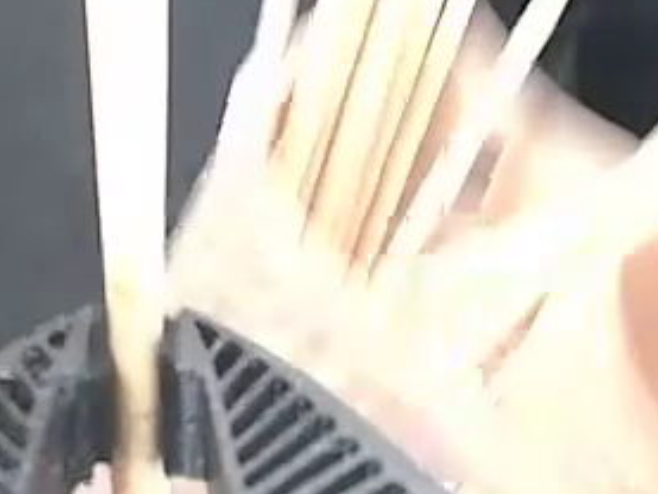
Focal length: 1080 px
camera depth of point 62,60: 0.350 m
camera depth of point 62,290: 0.317 m
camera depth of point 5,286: 0.311 m
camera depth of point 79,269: 0.322 m
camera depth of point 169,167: 0.348 m
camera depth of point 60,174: 0.333 m
